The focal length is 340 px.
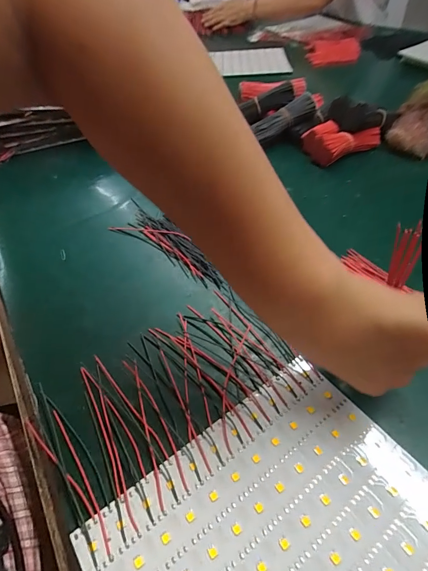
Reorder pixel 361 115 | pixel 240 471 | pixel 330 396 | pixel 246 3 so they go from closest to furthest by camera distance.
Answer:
pixel 240 471 → pixel 330 396 → pixel 361 115 → pixel 246 3

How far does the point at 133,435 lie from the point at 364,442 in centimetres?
17.4

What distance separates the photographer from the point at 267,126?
559 mm

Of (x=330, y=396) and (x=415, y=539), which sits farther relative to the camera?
(x=330, y=396)

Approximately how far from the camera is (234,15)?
3.706 ft

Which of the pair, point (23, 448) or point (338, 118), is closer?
point (23, 448)

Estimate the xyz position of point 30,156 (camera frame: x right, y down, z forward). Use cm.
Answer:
(-33.5, -23.6, 61.3)

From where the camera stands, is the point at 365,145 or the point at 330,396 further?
the point at 365,145

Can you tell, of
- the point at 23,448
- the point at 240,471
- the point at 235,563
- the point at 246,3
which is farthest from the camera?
the point at 246,3

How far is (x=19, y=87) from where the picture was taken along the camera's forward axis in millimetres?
169

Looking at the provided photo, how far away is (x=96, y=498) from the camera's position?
0.232 m

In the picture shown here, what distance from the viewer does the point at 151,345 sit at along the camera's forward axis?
31.9 centimetres

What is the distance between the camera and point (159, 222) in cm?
43.9

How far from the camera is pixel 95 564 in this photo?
206mm

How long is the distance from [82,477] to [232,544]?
0.113 meters

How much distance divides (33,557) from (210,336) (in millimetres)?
221

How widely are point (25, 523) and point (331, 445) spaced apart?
0.252 meters

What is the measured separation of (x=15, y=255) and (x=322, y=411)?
1.299ft

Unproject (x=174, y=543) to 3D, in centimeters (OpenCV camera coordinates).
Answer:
(-2.5, 16.4, 21.3)

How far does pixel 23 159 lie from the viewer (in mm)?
610

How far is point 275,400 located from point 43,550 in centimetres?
22.3

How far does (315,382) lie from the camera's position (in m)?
0.282

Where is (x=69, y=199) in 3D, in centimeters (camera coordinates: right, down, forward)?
(-22.0, -13.1, 51.2)
